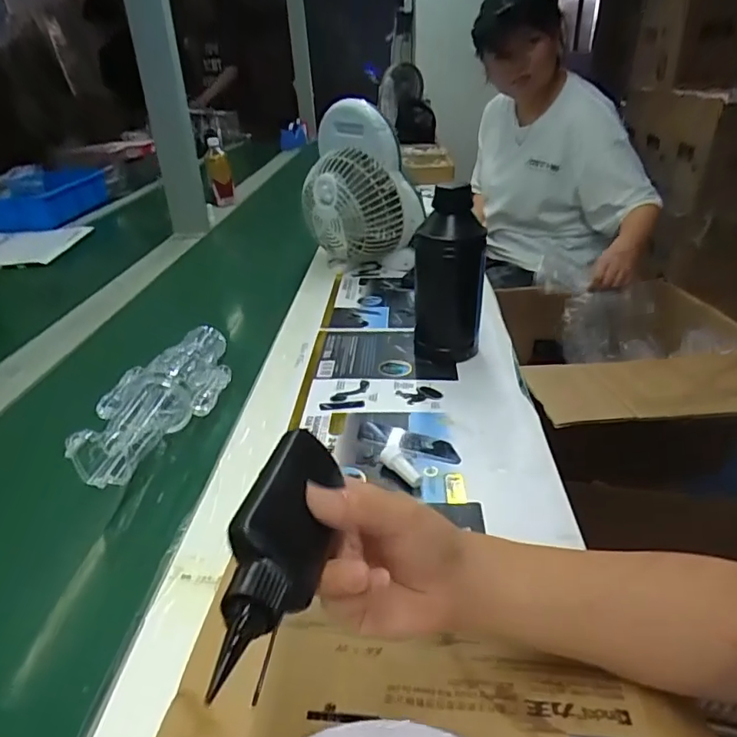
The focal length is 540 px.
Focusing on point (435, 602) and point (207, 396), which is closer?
point (435, 602)

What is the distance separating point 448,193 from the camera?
621 mm

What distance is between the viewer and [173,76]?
1.15 m

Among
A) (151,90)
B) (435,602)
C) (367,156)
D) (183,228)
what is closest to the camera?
(435,602)

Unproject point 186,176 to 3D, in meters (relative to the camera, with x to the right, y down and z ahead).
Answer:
(-0.465, -0.490, 1.366)

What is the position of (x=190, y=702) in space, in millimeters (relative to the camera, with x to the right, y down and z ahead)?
(-113, 211, 339)

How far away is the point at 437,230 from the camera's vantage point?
633 millimetres

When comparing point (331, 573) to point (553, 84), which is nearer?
point (331, 573)

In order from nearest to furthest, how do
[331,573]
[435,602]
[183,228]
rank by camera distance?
[331,573], [435,602], [183,228]

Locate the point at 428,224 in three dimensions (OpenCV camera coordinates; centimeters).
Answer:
(7.2, -17.2, 64.2)

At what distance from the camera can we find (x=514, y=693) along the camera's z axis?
1.101 ft

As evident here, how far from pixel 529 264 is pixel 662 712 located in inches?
49.20

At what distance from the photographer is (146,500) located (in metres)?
0.59

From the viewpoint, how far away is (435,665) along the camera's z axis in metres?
0.35

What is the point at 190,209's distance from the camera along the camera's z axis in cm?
143.3

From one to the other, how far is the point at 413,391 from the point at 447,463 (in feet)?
0.44

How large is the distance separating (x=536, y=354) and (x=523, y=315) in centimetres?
15.0

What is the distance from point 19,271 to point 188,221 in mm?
429

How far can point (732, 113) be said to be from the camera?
1711 mm

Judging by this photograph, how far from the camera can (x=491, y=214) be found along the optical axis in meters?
1.39

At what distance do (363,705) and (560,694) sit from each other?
12.3 cm

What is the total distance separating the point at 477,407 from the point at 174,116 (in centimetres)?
104.1

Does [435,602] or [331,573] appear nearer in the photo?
[331,573]
